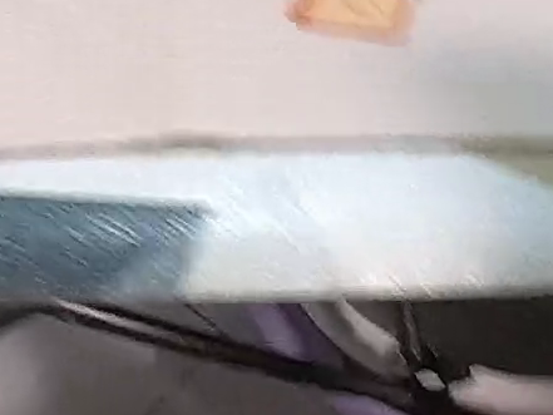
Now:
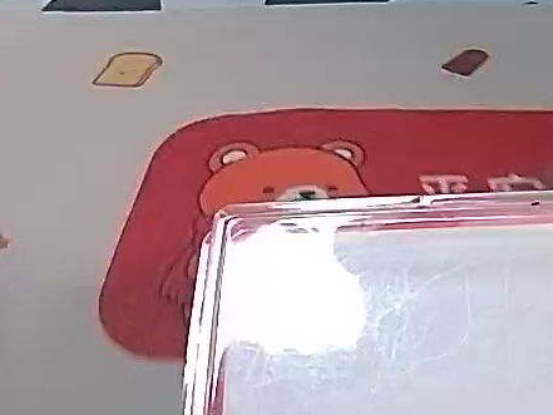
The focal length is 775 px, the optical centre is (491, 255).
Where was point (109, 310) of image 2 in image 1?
out of view
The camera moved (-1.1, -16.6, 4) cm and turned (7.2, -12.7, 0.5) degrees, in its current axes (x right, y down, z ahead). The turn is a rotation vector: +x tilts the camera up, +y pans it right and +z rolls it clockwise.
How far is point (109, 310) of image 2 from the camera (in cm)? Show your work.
In image 1: out of view, so can't triangulate
Depth by eye ≈ 30.5 cm
